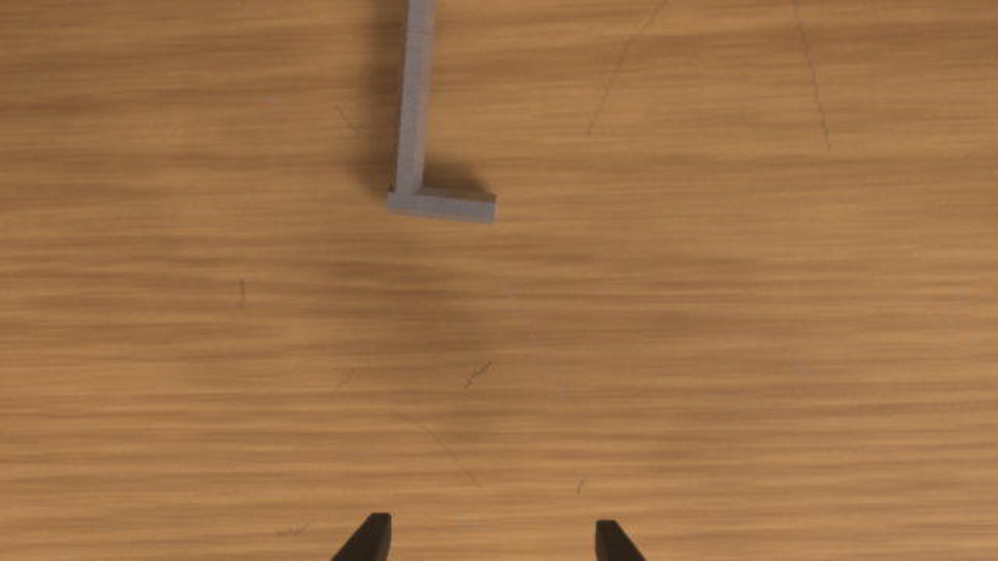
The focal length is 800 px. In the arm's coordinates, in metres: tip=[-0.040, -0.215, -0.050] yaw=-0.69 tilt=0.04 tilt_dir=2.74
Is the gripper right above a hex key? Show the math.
Hex key: at (414, 133)
Spot straight below the gripper: (498, 481)
Offset right in the image: about -0.016 m
Offset up in the image: about 0.063 m
Image right, in the arm's axes = (cos(yaw), sin(yaw)) = (cos(-0.69), sin(-0.69)) = (0.771, -0.637)
Image up, in the arm's axes = (-sin(yaw), cos(yaw)) = (0.637, 0.771)
Move = offset right * image right + offset up * image up = -0.016 * (0.771, -0.637) + 0.063 * (0.637, 0.771) = (0.028, 0.059) m
Goal = tip + move = (-0.040, -0.215) + (0.028, 0.059) = (-0.012, -0.156) m
Length of the move = sqrt(0.028^2 + 0.059^2) = 0.065 m
Lined up (within 0.02 m)? 0.065 >= 0.02, so no
